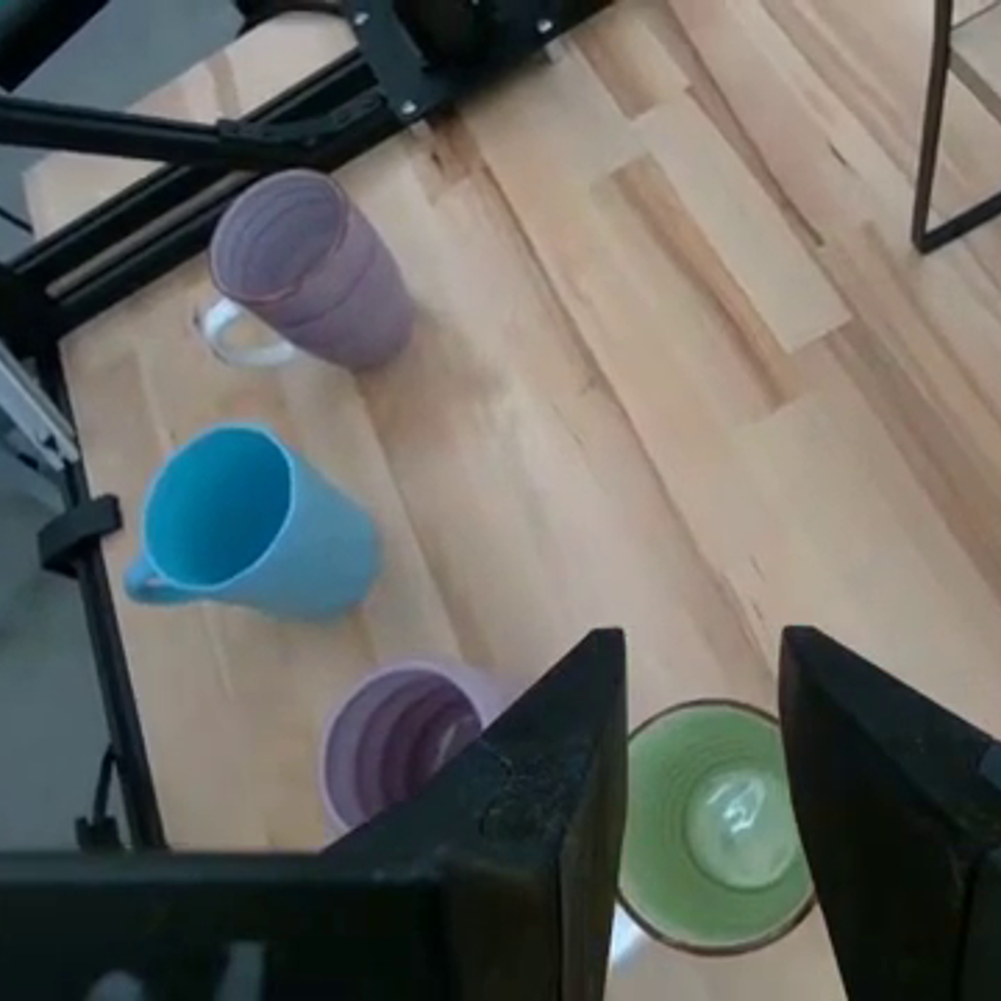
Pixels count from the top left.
Input: Is it wrong to say that the purple mug at pixel (304, 265) sits right of the green mug at pixel (693, 738) from the camera's point of view? Format: JSON
Output: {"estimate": "yes"}
Input: If the image were flipped top-to-bottom, would the white handle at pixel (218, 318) lie to the right or left of the green mug at pixel (693, 738)? Format: JSON
Output: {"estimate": "left"}
Input: After a top-bottom mirror of this image, would the white handle sit in the right or left half? Format: JSON
Output: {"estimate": "left"}
Input: If we cropped this photo down to only its right half, would the purple mug at pixel (304, 265) still be in it? Format: JSON
Output: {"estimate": "no"}
